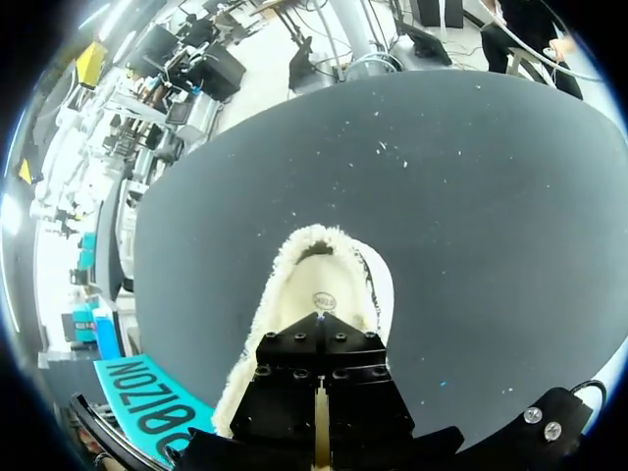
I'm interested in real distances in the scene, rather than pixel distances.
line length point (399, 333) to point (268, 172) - 0.188 meters.
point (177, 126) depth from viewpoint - 1.242 meters.
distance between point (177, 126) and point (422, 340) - 2.000 meters.
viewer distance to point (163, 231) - 0.286 meters.
